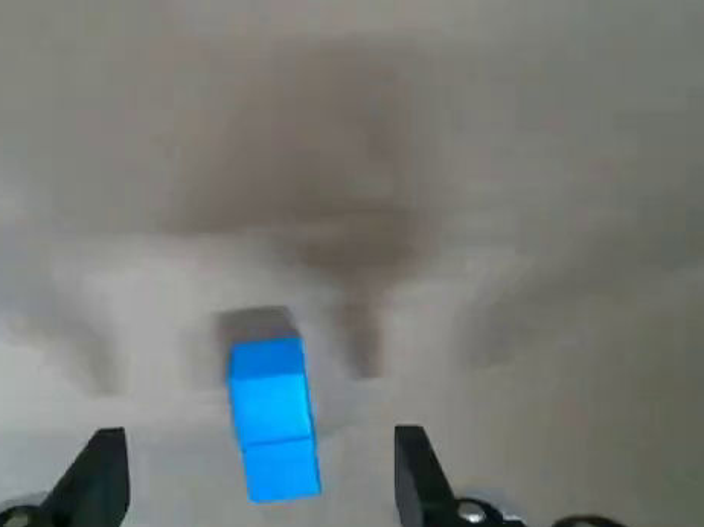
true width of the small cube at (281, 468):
19 mm
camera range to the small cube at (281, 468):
150 mm
